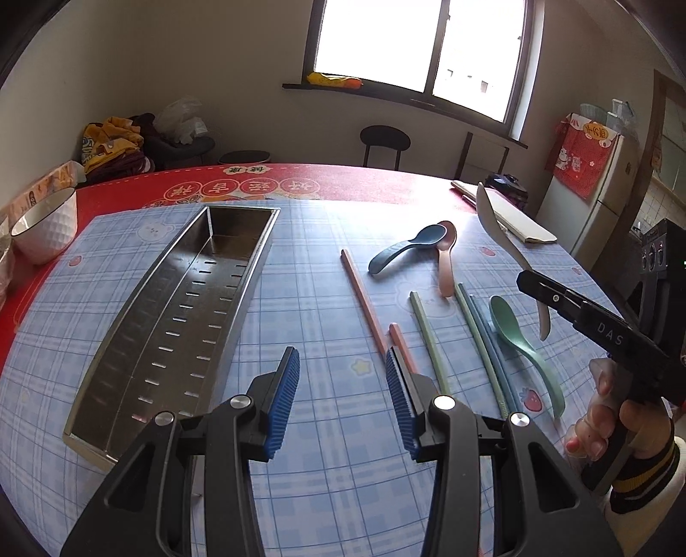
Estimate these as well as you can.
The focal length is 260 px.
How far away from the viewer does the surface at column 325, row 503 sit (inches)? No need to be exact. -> 5 in
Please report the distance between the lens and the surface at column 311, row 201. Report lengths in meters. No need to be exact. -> 0.40 m
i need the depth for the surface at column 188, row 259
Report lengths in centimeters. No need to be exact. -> 24 cm
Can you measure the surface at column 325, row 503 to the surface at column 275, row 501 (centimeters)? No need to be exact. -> 3 cm
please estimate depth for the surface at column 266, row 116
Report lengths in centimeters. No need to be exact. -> 100 cm
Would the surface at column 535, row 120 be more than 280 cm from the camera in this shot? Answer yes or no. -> No
